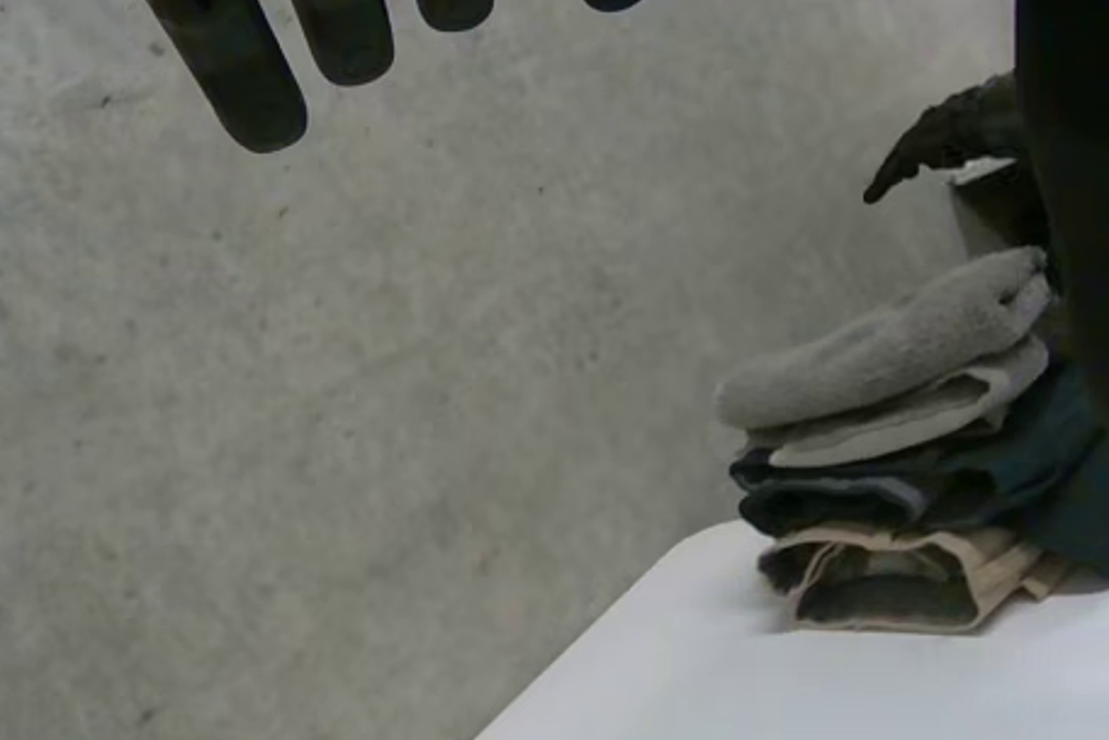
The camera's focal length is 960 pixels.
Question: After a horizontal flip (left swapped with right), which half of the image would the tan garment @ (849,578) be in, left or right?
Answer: left

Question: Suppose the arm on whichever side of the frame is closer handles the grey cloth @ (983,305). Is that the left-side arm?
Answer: no

